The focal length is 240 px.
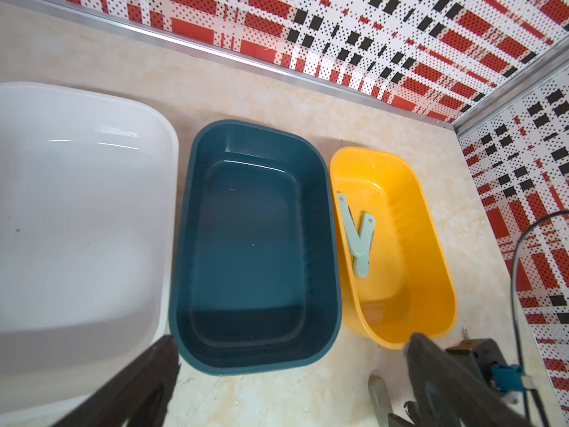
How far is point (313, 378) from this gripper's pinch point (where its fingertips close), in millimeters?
227

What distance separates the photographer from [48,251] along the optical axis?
0.23m

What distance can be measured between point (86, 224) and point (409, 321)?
0.41 meters

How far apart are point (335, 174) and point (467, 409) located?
1.098 ft

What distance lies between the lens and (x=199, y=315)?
0.26 metres

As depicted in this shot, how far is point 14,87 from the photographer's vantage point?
0.21 m

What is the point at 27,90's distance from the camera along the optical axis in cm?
21.8

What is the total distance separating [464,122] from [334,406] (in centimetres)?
69.9

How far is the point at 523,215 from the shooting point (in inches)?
20.42

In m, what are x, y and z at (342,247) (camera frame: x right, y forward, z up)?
(0.068, 0.279, -0.037)

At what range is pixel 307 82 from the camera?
48.2 cm

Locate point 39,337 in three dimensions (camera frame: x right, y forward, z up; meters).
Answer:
(-0.210, 0.212, -0.099)

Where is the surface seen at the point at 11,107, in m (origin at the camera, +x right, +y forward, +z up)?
(-0.242, 0.218, 0.088)

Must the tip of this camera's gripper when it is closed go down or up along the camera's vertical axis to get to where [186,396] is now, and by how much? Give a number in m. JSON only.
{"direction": "down", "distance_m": 0.116}

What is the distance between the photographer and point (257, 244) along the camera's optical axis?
1.006 ft

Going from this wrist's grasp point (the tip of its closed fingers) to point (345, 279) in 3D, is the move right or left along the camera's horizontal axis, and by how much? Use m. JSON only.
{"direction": "right", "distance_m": 0.068}

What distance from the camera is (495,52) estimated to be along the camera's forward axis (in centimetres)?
47.6

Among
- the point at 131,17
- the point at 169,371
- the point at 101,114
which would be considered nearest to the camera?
the point at 169,371

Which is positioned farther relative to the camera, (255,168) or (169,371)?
(255,168)

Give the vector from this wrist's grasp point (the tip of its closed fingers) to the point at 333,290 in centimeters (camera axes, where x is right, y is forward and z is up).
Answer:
(5.1, 16.4, -2.9)

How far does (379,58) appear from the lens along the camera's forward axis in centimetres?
48.9

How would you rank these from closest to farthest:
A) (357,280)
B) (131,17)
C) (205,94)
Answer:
(357,280) → (205,94) → (131,17)

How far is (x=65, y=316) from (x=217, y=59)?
39.5 centimetres

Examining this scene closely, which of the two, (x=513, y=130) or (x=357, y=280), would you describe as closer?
(x=357, y=280)

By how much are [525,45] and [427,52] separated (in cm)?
19.2

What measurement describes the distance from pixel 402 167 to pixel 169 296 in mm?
359

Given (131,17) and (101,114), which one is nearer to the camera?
(101,114)
